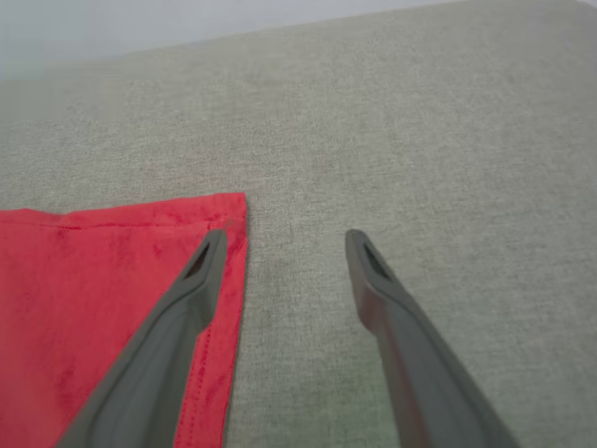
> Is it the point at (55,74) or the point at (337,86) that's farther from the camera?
The point at (55,74).
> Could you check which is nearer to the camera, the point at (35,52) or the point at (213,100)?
The point at (213,100).
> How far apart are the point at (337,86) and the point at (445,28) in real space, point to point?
11.8 centimeters.
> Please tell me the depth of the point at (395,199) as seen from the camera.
16.9 centimeters.
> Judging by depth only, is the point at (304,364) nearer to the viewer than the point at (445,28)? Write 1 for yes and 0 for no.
1
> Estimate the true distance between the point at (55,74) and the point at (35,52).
24.1 centimeters.
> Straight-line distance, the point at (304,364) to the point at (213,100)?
19.4 centimeters.
